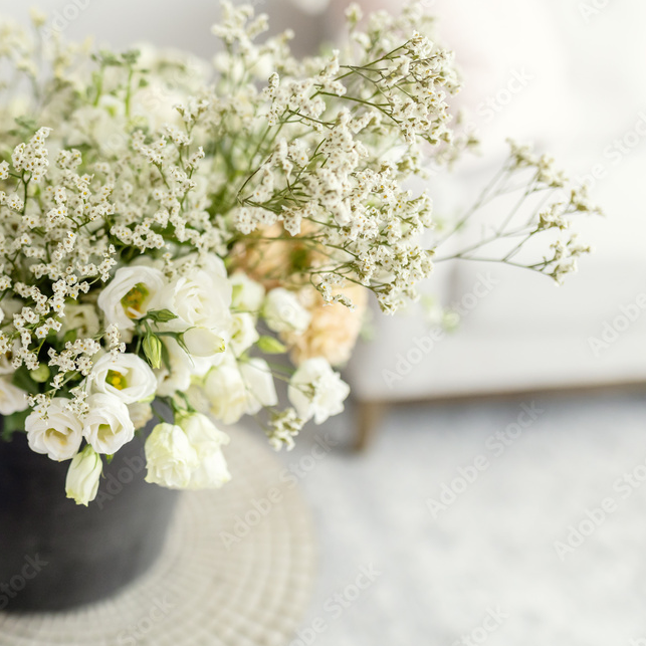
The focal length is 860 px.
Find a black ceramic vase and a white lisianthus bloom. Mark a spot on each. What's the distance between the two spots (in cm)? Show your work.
Black ceramic vase: pixel (18, 509), depth ~ 72.2 cm
White lisianthus bloom: pixel (196, 301), depth ~ 59.0 cm
Gap in the image plane ~ 22.7 cm
Depth gap = 72.2 - 59.0 = 13.2 cm
Straight-line distance = sqrt(gap in the image plane**2 + depth gap**2) = sqrt(22.7**2 + 13.2**2) = 26.3 cm
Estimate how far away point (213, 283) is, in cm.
60.2
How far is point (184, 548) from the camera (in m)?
0.89
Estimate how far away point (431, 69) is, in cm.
58.9
